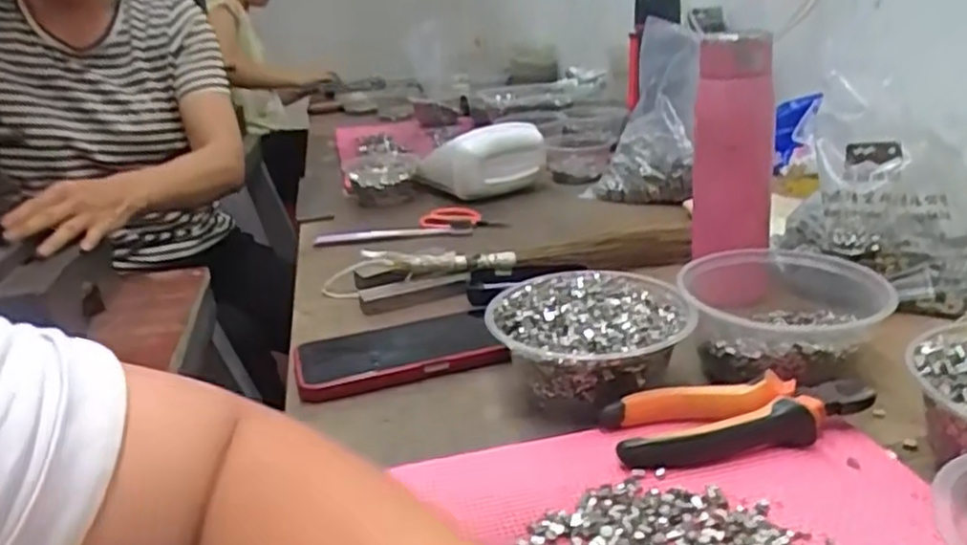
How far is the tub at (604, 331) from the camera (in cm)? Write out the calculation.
Edges: (484, 318), (697, 318)
True size across the view ≈ 14.4 cm
Apparent size = 697 − 484 = 213 px
Focal length ≈ 720 px
Depth = focal length × true size ÷ apparent size = 720 × 14.4 ÷ 213 = 48.7 cm
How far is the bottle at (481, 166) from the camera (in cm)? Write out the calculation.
Edges: (416, 175), (545, 145)
True size across the view ≈ 17.9 cm
Apparent size = √((545 − 416)² + (175 − 145)²) = 132 px
Depth = focal length × true size ÷ apparent size = 720 × 17.9 ÷ 132 = 97.6 cm
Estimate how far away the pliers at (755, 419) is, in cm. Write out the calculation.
Edges: (604, 428), (868, 386)
True size across the view ≈ 15.3 cm
Apparent size = √((868 − 604)² + (428 − 386)²) = 267 px
Depth = focal length × true size ÷ apparent size = 720 × 15.3 ÷ 267 = 41.3 cm
